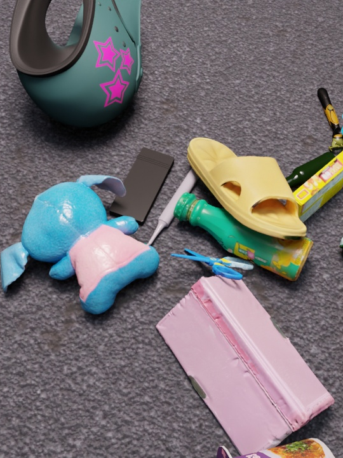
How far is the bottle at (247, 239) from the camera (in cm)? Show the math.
Edges: (175, 205), (305, 261)
Real size across the line of sight ≈ 21.2 cm
Apparent size = √((305 − 175)² + (261 − 205)²) = 142 px
Focal length ≈ 580 px
Depth = focal length × real size / apparent size = 580 × 21.2 / 142 = 86.6 cm
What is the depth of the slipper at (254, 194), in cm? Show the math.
Edges: (207, 138), (288, 238)
Real size across the line of sight ≈ 19.3 cm
Apparent size = √((288 − 207)² + (238 − 138)²) = 129 px
Depth = focal length × real size / apparent size = 580 × 19.3 / 129 = 86.8 cm
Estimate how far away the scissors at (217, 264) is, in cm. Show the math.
Edges: (171, 253), (248, 270)
Real size across the line of sight ≈ 11.4 cm
Apparent size = √((248 − 171)² + (270 − 253)²) = 79 px
Depth = focal length × real size / apparent size = 580 × 11.4 / 79 = 83.7 cm
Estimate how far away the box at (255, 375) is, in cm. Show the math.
Edges: (189, 290), (293, 432)
Real size across the line of sight ≈ 24.0 cm
Apparent size = √((293 − 189)² + (432 − 290)²) = 176 px
Depth = focal length × real size / apparent size = 580 × 24.0 / 176 = 79.1 cm
